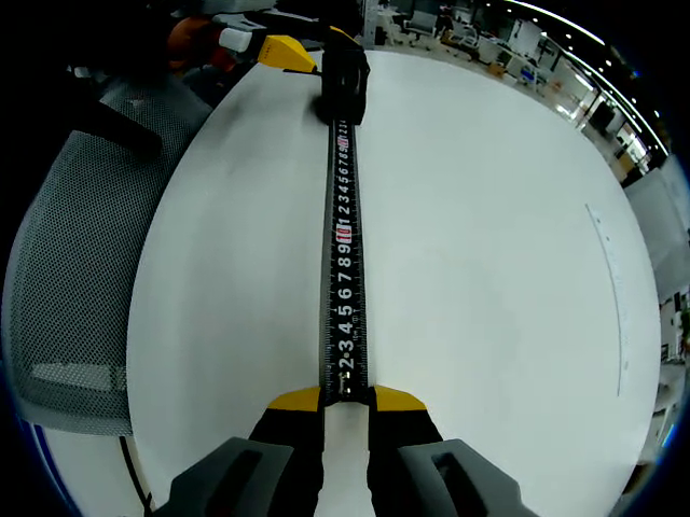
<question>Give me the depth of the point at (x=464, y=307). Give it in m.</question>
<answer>Looks like 0.142m.</answer>
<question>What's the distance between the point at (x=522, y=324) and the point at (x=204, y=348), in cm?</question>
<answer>I'd say 23.7cm.</answer>
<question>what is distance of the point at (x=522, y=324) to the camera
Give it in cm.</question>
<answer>13.7cm, roughly.</answer>
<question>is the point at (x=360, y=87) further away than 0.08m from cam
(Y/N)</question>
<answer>Y</answer>
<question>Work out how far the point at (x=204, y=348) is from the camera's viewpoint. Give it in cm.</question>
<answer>The camera is 13.1cm from the point at (x=204, y=348).</answer>
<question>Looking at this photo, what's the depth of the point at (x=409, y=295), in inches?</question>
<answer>Around 5.7in.</answer>
